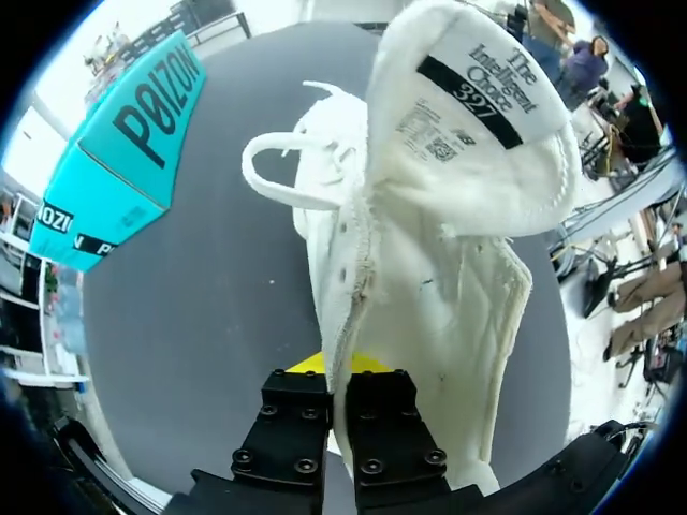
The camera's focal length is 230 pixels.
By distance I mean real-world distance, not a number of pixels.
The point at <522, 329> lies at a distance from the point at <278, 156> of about 30.1 centimeters.
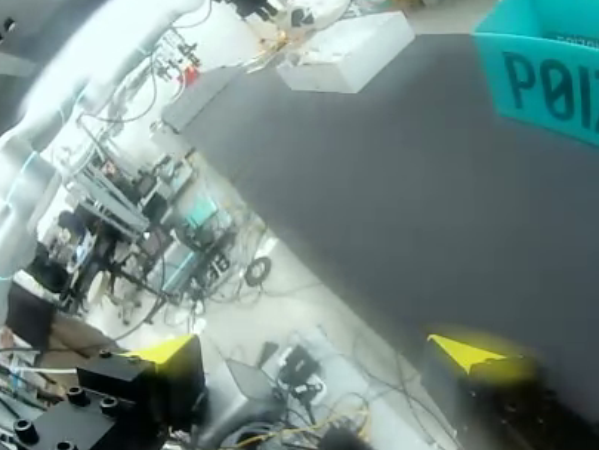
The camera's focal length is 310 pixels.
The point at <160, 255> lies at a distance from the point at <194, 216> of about 53.6 centimeters.
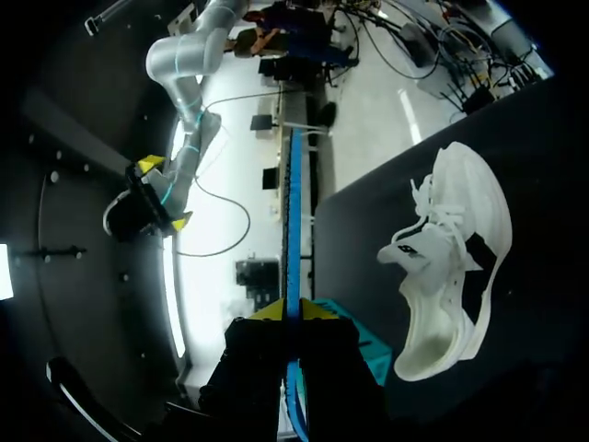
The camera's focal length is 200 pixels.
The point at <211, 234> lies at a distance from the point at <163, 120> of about 240.0 centimeters.
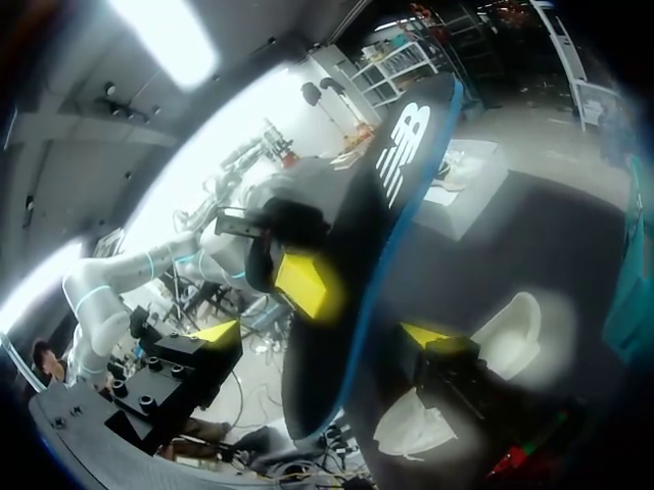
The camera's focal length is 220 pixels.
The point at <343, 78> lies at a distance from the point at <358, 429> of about 556.2 centimeters.
